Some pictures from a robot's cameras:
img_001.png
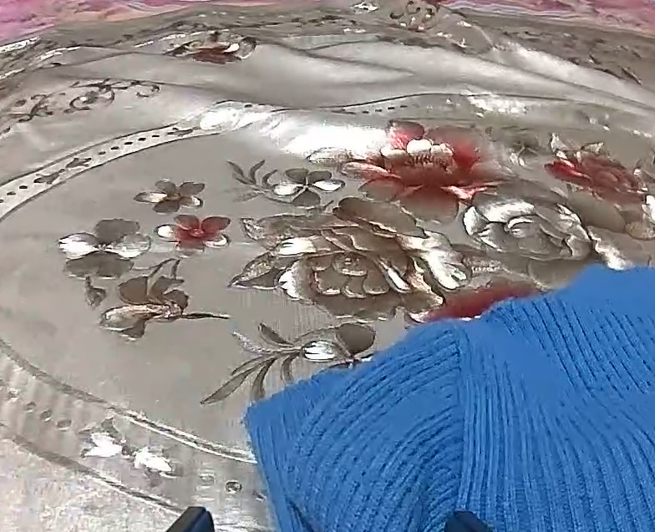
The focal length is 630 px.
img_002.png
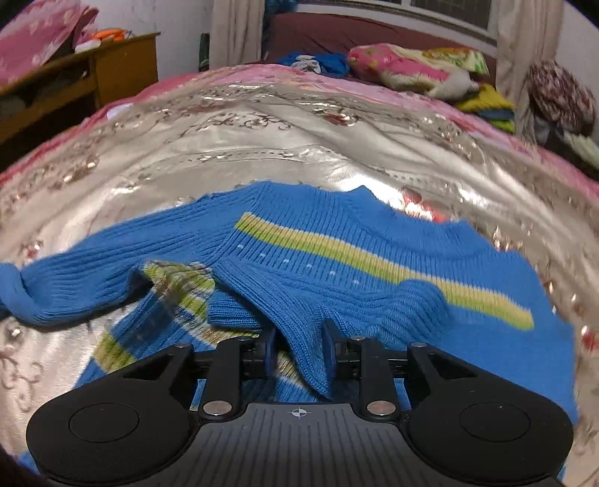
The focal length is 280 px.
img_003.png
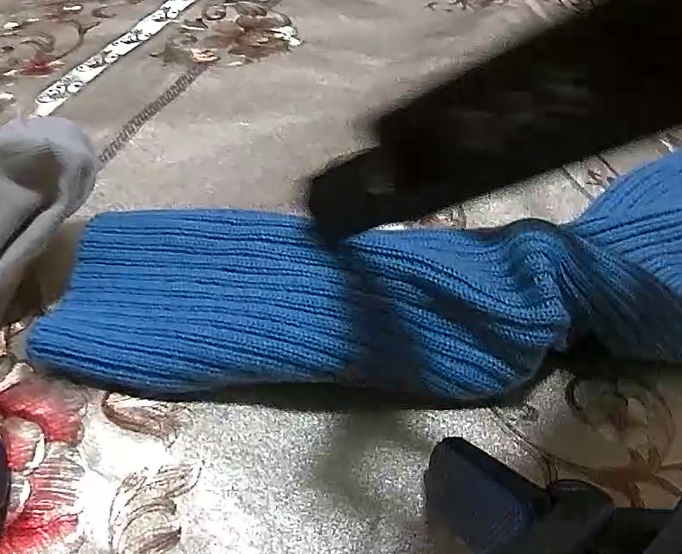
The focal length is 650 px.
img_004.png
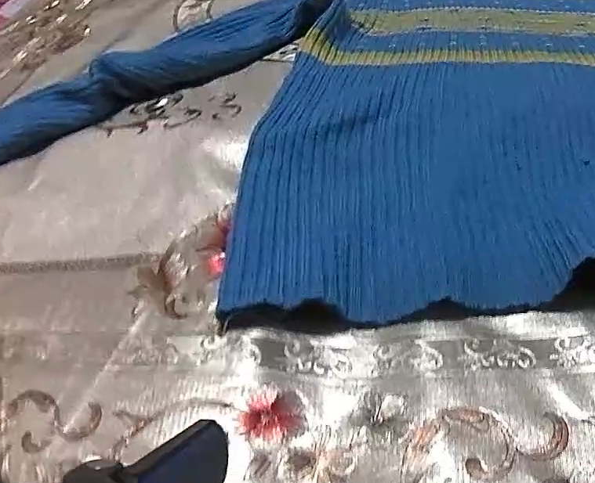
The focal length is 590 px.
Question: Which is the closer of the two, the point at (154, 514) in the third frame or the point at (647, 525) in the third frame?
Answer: The point at (647, 525) in the third frame.

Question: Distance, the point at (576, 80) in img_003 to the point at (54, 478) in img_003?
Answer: 0.142 m.

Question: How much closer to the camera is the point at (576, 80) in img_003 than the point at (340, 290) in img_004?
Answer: 0.163 m.

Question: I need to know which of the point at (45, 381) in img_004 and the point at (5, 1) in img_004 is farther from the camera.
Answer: The point at (5, 1) in img_004.

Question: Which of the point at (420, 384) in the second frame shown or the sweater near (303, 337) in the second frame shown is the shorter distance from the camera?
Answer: The point at (420, 384) in the second frame shown.

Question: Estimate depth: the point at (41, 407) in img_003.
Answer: 0.156 m.

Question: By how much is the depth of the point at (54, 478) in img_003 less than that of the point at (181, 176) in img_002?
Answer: 0.142 m.

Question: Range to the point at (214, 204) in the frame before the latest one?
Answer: 0.232 m.

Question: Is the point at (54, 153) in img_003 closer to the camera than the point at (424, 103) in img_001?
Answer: Yes.

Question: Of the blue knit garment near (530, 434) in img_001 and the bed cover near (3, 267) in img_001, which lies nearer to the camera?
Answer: The blue knit garment.

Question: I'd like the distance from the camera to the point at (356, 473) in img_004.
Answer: 0.190 m.

